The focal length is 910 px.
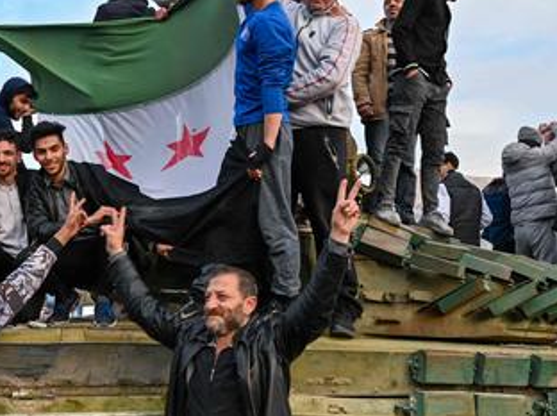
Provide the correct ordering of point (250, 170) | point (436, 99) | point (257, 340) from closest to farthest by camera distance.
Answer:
1. point (257, 340)
2. point (250, 170)
3. point (436, 99)

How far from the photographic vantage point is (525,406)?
585 centimetres

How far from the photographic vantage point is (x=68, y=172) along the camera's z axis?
5882 mm

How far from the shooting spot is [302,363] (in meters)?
5.35

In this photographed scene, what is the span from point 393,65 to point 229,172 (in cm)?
238

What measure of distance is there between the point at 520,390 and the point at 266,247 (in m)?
2.03

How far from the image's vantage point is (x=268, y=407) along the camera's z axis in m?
3.84

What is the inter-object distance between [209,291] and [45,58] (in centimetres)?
391

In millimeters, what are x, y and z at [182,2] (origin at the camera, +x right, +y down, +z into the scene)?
(-725, -1561, 6806)

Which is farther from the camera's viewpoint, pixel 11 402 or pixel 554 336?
pixel 554 336

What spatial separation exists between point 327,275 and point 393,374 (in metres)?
1.97

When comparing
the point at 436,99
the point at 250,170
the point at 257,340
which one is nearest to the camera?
the point at 257,340

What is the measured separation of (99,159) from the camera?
7070 millimetres

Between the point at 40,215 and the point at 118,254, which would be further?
the point at 40,215

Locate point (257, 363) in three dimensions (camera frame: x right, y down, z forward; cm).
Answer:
(-9, 65, 390)

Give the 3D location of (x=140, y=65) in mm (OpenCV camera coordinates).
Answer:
(-1090, -1125, 7066)

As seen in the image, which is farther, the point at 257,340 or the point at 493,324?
the point at 493,324

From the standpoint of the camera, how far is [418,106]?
689 centimetres

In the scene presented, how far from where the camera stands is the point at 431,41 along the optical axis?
23.0 ft

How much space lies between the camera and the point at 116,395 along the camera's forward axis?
5.14 metres

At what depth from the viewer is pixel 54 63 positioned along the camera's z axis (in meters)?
7.17

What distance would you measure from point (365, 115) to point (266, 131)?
2285mm

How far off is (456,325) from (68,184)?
282 centimetres
